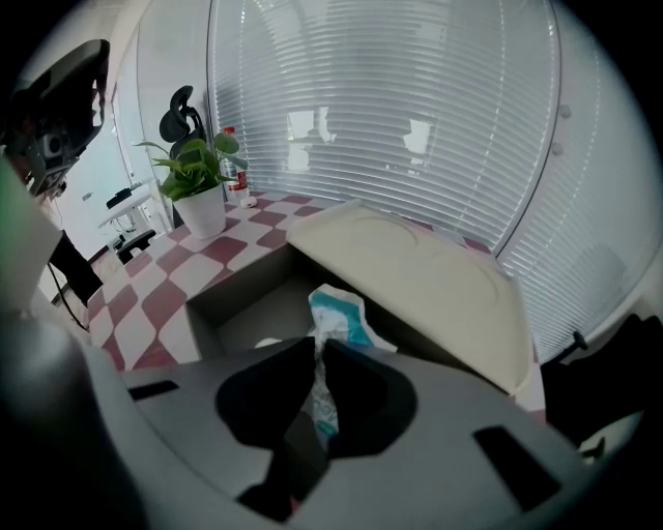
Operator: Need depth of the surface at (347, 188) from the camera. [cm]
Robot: It's 44.3cm away.
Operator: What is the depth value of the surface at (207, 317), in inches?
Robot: Close to 5.3in.
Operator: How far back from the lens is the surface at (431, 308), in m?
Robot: Around 0.103m.
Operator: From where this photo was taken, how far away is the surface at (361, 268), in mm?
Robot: Roughly 132mm from the viewpoint.
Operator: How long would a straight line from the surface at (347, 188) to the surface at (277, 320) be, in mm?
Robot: I get 423mm.
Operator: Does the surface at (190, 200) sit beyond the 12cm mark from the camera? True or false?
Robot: true
